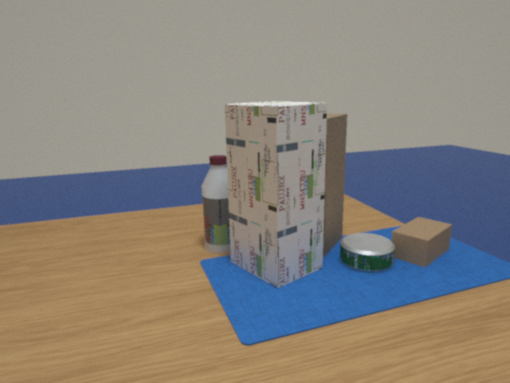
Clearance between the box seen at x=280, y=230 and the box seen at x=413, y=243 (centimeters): 13
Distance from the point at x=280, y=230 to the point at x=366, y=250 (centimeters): 15
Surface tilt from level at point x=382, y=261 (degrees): 90
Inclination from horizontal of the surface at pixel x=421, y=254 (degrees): 89
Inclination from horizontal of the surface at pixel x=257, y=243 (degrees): 90
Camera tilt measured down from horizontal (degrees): 15
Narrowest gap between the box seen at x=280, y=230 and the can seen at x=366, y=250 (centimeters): 4
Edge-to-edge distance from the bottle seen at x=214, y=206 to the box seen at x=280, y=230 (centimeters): 4
